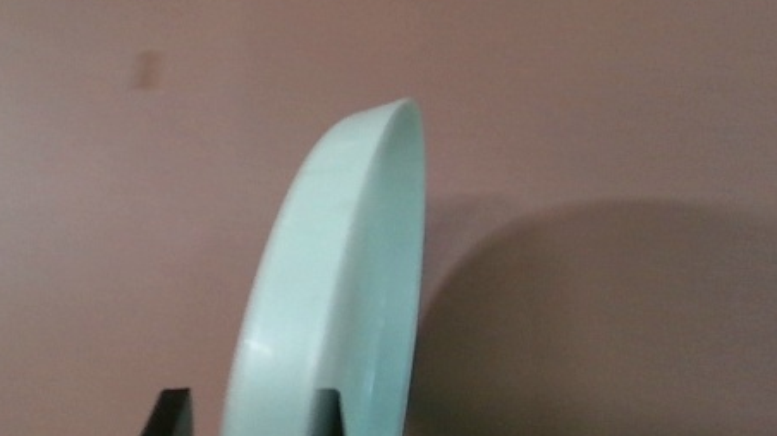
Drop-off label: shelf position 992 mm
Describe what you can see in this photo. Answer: A shallow round dish is tipped up on its side, with dark gripper fingertips at the bottom of the view. Behind it is a plain pinkish-brown surface with a large, soft shadow on the right.
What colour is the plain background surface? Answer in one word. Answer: Pinkish-brown
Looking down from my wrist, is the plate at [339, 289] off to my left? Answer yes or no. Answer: No
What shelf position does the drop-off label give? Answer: The label gives a shelf position of 992 mm.
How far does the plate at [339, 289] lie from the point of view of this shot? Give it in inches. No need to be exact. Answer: 6
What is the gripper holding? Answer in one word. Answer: Plate
